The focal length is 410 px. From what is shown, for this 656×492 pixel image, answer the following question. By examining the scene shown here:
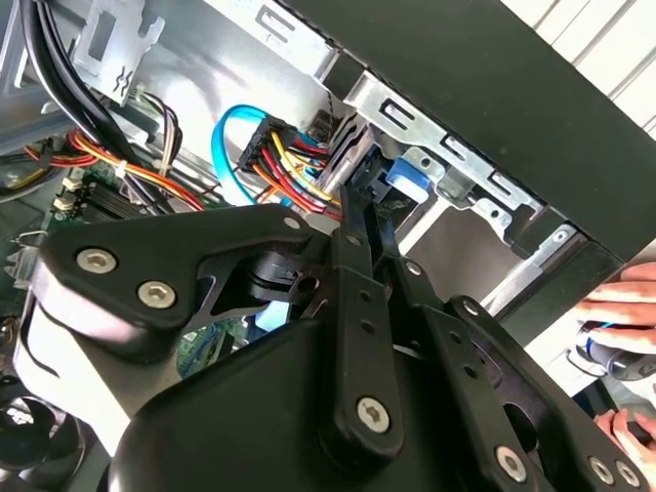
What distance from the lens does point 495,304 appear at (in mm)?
169

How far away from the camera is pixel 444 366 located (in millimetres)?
83

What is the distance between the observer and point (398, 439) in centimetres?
6.3

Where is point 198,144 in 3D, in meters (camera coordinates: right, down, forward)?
(-0.100, -0.077, 0.314)

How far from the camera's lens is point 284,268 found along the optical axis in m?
0.11

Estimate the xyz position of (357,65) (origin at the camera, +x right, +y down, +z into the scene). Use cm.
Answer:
(1.0, -5.6, 12.7)

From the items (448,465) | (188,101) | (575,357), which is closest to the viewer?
(448,465)

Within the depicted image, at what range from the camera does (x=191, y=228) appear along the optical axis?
0.301ft

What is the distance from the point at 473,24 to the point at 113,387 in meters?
0.13

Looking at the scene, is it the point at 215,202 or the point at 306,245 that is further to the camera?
the point at 215,202

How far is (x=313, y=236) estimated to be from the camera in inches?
4.68

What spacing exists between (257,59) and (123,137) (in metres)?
0.11

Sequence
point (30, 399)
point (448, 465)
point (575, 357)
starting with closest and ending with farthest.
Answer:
point (448, 465) < point (30, 399) < point (575, 357)

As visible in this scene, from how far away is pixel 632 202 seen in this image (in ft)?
0.46

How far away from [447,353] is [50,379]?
0.257 ft

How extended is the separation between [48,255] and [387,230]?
10.0 cm

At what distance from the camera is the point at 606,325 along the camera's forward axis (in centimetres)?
34.8

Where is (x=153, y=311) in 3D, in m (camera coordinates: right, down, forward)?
(-0.029, 0.011, 0.068)

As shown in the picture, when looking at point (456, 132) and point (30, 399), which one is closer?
point (456, 132)

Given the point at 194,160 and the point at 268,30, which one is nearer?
the point at 268,30

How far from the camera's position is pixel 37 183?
30.2cm

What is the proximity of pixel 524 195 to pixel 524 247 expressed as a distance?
0.073ft

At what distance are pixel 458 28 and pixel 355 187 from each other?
0.226 ft
